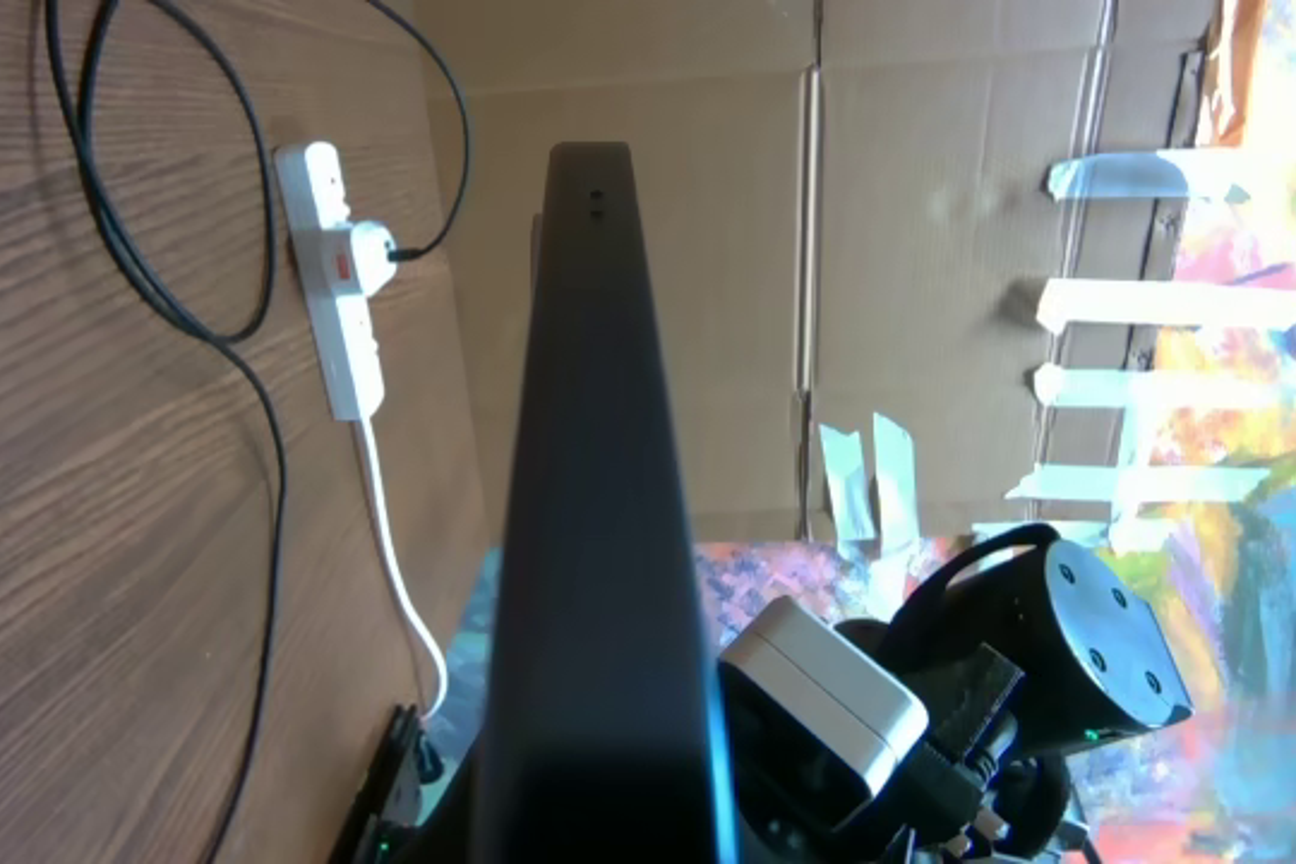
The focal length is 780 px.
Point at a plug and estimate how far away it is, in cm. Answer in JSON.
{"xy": [342, 248], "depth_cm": 55.1}
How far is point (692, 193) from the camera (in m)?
0.921
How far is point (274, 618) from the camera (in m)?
0.509
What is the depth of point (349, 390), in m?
0.608
